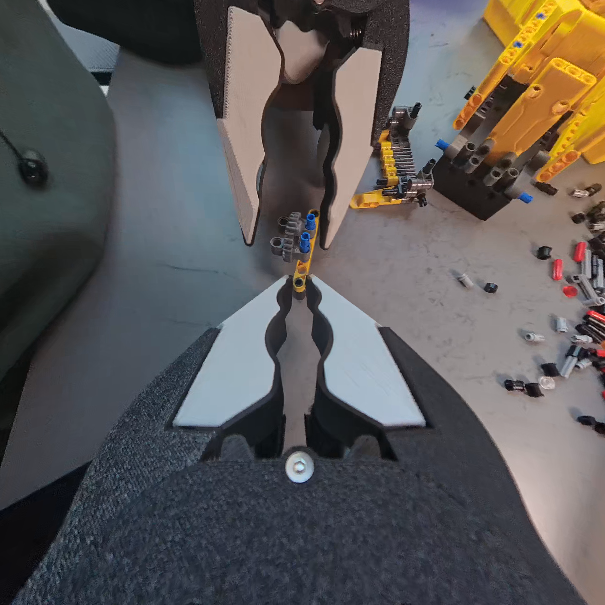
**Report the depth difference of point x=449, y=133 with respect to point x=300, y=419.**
~60 millimeters

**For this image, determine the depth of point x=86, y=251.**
~157 millimeters

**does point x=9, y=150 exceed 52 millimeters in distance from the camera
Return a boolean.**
true

